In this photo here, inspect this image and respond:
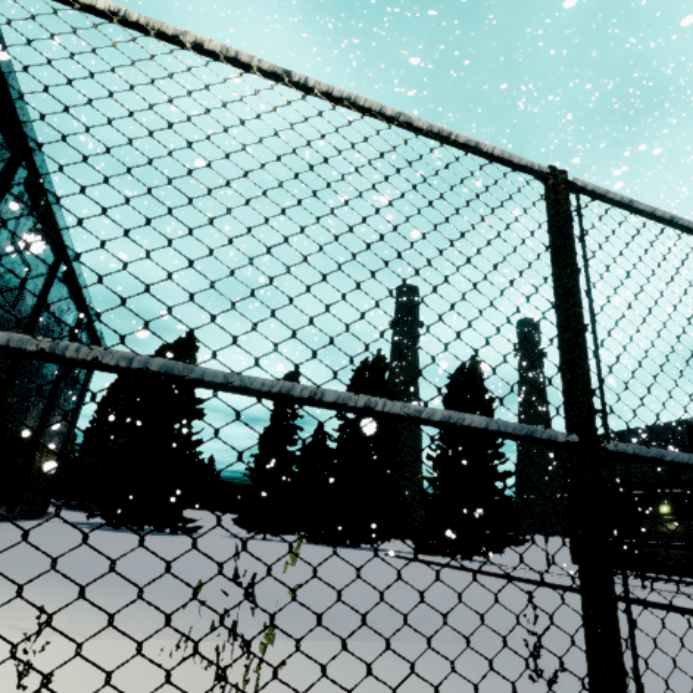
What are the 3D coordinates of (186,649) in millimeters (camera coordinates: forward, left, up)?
(3641, 1152, -2193)

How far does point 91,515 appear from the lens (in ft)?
128

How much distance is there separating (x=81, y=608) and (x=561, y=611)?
8.10 metres

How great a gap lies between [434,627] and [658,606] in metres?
7.87

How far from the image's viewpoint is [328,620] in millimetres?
6186

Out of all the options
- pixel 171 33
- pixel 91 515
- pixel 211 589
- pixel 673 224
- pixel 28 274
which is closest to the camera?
pixel 171 33

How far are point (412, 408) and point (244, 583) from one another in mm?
8509

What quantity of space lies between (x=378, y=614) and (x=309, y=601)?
127 cm

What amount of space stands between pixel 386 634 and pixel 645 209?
17.0ft

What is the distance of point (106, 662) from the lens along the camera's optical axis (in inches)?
126

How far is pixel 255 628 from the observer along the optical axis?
5.33 meters

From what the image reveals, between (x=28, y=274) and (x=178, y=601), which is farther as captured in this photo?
(x=28, y=274)

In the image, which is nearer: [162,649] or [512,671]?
[162,649]

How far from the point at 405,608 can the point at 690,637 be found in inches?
172

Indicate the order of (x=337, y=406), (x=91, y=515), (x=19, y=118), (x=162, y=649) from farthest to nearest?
(x=91, y=515) → (x=19, y=118) → (x=162, y=649) → (x=337, y=406)

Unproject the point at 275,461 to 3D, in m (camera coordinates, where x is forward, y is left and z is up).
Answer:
(31.85, 4.52, -7.44)

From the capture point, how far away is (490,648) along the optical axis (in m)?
4.59

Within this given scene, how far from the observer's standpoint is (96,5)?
2.06 m

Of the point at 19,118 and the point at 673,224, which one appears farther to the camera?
the point at 19,118

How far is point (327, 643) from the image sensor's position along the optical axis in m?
4.22

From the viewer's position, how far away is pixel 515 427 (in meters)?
2.07

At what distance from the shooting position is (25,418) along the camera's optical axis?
109 ft

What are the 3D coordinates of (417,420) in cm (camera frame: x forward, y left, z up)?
(196, -30, -30)
